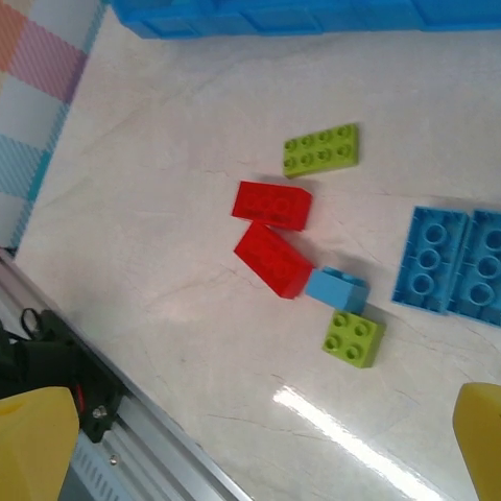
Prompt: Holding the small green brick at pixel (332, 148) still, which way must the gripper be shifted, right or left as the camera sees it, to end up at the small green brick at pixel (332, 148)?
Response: Right.

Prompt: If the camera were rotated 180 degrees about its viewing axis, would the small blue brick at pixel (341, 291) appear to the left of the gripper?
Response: Yes.

